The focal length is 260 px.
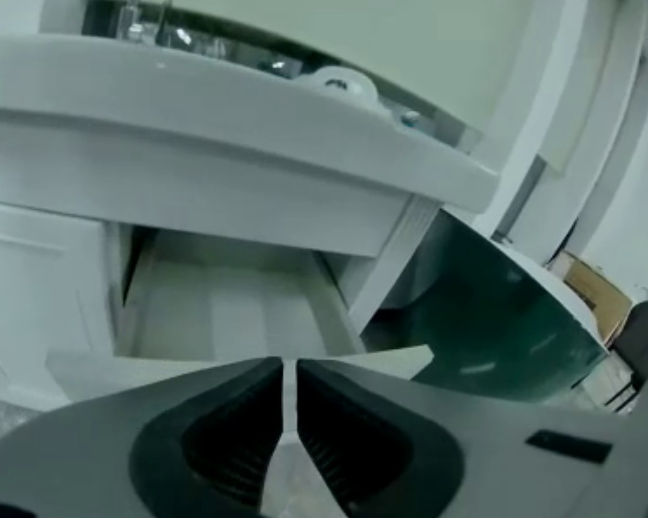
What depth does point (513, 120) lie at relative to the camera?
0.92m

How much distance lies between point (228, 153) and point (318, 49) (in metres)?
0.72

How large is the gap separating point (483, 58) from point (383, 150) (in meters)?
1.12

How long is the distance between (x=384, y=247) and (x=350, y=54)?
28.37 inches

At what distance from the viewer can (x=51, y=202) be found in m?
0.15

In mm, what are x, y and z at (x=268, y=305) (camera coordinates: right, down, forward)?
(-77, 65, 360)

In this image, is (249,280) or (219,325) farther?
(249,280)

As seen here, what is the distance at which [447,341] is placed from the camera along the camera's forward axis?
2.240 ft

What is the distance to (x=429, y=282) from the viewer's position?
28.75 inches

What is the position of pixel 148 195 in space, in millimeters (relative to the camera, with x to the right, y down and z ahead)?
(-140, -49, 177)

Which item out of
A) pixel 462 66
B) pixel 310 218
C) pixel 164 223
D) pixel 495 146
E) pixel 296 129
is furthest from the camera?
pixel 495 146

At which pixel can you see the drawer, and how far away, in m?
(231, 306), 0.335 m

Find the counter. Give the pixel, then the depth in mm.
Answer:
(131, 103), 107 mm

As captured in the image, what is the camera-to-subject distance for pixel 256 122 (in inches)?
5.55

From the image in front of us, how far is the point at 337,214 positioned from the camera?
25.2 centimetres

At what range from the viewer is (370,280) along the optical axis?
32.9 centimetres

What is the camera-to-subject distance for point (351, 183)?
0.771ft

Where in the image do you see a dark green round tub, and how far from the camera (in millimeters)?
[513, 310], 474 millimeters

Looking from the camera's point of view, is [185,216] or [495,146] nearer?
[185,216]

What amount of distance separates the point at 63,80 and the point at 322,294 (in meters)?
0.35
